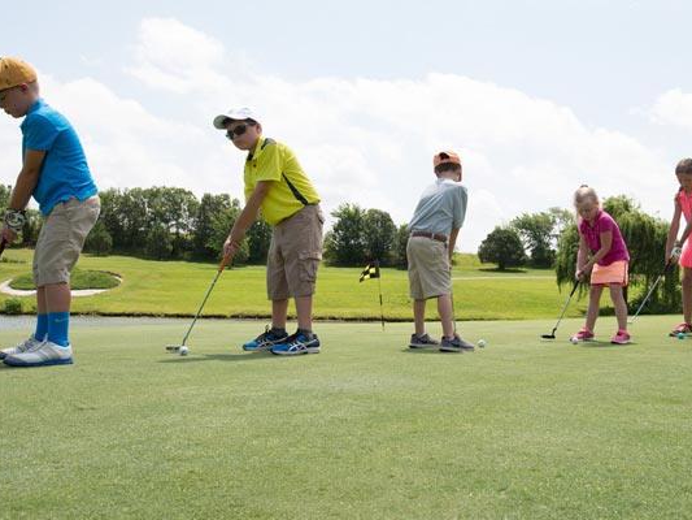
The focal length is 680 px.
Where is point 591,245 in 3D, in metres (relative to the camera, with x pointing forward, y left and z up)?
(8.17, -3.04, 0.18)

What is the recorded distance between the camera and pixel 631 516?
6.16 ft

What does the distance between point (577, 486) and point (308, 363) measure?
11.6ft

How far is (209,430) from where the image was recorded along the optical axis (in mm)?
2993

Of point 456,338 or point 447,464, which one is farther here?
point 456,338

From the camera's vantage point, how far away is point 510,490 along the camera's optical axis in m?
2.13

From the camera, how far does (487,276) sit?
251ft

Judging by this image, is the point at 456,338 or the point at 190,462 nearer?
the point at 190,462

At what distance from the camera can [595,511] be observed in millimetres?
1913

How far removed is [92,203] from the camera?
6019 mm

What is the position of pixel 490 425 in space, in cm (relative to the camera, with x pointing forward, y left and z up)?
(303, -65, -75)

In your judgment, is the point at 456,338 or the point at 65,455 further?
the point at 456,338

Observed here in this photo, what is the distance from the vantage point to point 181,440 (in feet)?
9.34

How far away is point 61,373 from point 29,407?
1.35 meters

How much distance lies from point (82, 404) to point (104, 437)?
2.65 feet

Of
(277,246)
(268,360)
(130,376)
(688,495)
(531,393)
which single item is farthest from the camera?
(277,246)

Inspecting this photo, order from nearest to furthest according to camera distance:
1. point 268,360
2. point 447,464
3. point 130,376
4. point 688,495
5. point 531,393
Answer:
1. point 688,495
2. point 447,464
3. point 531,393
4. point 130,376
5. point 268,360

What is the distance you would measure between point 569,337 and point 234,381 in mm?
5865

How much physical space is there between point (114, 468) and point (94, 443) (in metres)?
0.40

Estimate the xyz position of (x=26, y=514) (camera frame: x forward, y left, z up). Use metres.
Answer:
(2.04, 0.91, -0.73)

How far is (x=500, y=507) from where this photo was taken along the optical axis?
6.51 ft

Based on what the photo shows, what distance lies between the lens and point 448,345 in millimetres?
6974

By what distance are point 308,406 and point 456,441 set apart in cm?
100
